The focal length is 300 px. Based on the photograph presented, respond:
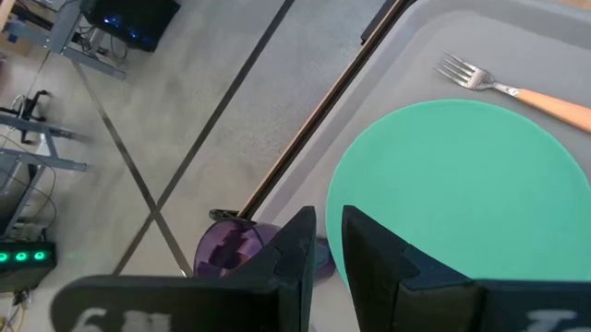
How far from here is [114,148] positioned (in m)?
2.677

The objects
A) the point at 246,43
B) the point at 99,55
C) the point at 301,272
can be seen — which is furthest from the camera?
the point at 99,55

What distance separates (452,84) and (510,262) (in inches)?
7.79

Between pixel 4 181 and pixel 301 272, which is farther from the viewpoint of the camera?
pixel 4 181

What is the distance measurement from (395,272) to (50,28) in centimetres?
338.7

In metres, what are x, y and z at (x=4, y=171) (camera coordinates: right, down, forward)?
(-2.888, 0.021, 2.909)

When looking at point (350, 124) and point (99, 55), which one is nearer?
point (350, 124)

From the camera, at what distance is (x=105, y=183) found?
2.661m

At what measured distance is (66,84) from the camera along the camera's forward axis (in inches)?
142.47

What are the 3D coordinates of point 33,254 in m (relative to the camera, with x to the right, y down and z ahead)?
(-2.685, 0.867, 3.004)

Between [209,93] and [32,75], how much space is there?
13.244 feet

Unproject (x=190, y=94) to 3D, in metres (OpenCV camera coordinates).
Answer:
(-0.771, -0.536, 2.144)

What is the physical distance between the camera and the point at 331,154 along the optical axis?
41.0cm

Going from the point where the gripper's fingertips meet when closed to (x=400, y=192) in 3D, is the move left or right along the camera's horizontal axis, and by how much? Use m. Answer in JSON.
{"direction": "right", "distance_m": 0.109}

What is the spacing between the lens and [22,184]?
322.1 cm

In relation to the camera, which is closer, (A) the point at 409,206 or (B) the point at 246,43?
(A) the point at 409,206

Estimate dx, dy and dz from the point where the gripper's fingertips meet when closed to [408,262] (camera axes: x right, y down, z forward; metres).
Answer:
(0.014, 0.001, -0.045)

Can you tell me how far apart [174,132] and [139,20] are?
3.001 feet

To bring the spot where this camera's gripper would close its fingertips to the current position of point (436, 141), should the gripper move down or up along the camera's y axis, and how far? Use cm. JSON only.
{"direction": "up", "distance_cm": 5.0}

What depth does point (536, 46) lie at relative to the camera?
0.999ft

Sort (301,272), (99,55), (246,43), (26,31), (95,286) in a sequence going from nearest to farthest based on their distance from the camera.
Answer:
1. (95,286)
2. (301,272)
3. (246,43)
4. (26,31)
5. (99,55)

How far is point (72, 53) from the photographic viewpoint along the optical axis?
2.389 metres

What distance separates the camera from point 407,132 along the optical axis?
0.345 metres

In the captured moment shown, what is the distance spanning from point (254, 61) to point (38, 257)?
309.6cm

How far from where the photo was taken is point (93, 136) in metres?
2.964

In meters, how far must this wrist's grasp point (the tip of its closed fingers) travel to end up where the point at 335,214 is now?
0.273

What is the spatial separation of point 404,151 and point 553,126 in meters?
0.139
